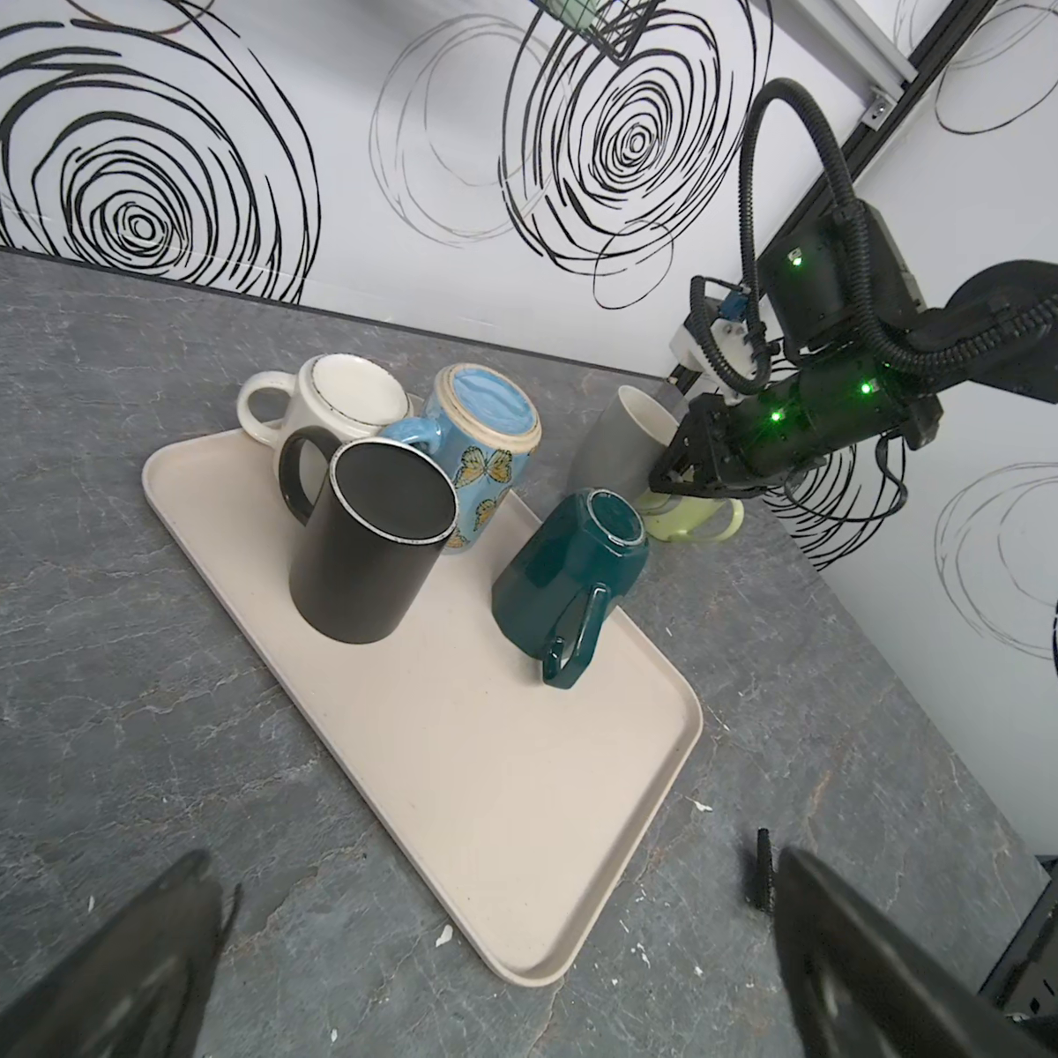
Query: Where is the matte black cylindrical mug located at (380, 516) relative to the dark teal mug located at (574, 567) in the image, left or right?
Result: left
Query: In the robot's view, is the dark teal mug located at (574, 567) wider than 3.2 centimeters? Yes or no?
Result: yes
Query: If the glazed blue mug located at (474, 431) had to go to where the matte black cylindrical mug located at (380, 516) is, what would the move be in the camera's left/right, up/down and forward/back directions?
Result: 4.9 centimeters left, 5.5 centimeters down and 6.8 centimeters back
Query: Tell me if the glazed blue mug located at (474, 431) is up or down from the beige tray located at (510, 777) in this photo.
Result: up
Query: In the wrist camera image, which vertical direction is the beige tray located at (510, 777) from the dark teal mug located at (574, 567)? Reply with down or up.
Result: down
